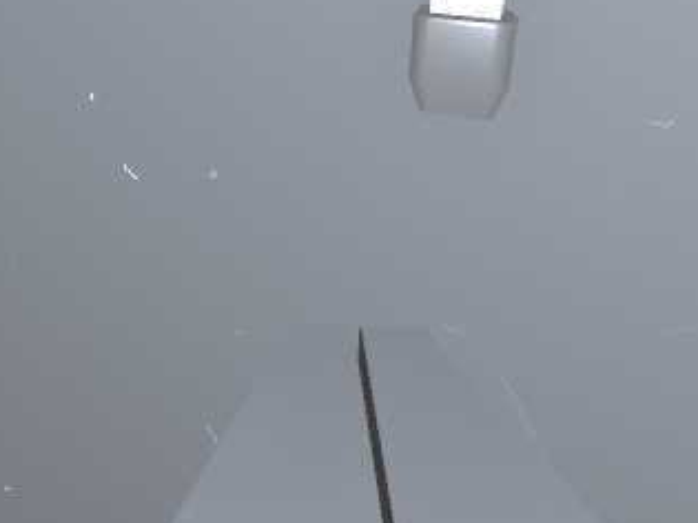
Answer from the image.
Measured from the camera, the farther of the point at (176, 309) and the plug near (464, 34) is the point at (176, 309).
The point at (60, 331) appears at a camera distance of 26.1 centimetres.
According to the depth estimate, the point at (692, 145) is 20.7 centimetres from the camera.
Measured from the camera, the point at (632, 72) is 20.3 centimetres away.
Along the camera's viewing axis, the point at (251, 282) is 24.2 centimetres out.
